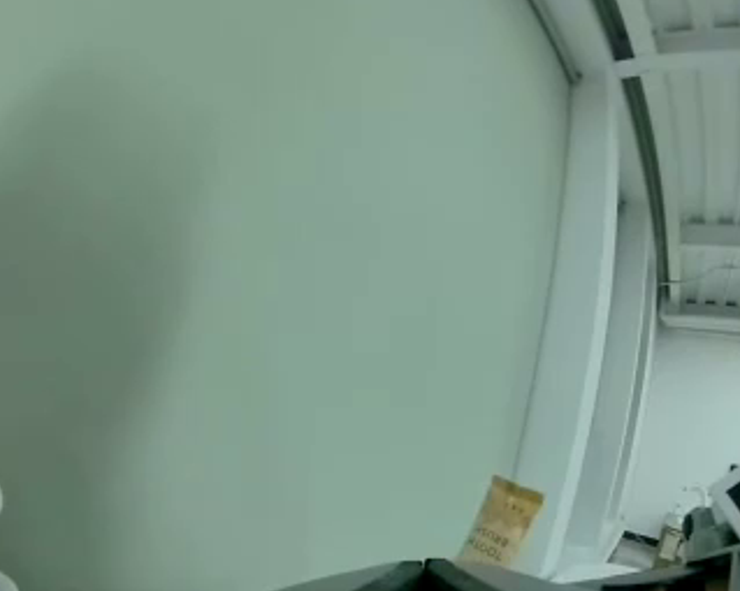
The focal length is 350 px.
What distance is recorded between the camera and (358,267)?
517mm

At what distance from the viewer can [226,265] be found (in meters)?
0.384

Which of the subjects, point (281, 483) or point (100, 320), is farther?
point (281, 483)

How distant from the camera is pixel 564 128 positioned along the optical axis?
4.028 ft

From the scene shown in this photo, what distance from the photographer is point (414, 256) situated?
1.981ft

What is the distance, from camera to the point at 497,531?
7.82 inches

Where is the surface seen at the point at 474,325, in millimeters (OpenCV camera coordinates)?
(222, 59, 732)

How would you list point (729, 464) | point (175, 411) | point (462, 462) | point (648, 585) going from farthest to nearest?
point (729, 464) → point (462, 462) → point (175, 411) → point (648, 585)

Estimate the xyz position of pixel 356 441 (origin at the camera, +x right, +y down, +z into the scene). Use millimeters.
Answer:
(-25, 215, 491)

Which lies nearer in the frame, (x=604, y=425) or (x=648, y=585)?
(x=648, y=585)

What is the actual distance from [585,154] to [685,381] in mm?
3004

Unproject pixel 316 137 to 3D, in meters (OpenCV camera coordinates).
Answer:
(-0.072, -0.210, 0.475)

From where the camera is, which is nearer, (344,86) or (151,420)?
(151,420)

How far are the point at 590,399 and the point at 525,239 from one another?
52.8 cm

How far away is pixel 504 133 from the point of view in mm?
864

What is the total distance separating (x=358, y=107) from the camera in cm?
52.8

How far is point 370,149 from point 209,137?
0.787 feet

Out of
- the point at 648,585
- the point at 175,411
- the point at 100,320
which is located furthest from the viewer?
the point at 175,411

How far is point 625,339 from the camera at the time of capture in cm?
158.6

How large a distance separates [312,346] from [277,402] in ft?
0.277

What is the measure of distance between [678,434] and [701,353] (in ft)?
2.927

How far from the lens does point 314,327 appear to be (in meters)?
0.458

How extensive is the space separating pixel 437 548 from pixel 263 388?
558 millimetres
